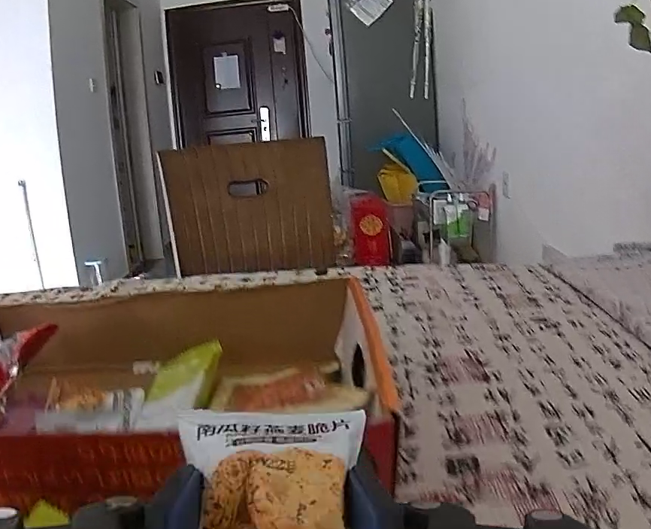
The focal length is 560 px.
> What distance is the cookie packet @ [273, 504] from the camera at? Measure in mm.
121 mm
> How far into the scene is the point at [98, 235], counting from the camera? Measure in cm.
307.9 cm
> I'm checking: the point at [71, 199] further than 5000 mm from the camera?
No
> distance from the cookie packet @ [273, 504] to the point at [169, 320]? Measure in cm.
33.9 cm
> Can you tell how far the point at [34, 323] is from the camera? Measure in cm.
43.8 cm
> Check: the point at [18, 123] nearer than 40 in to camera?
No
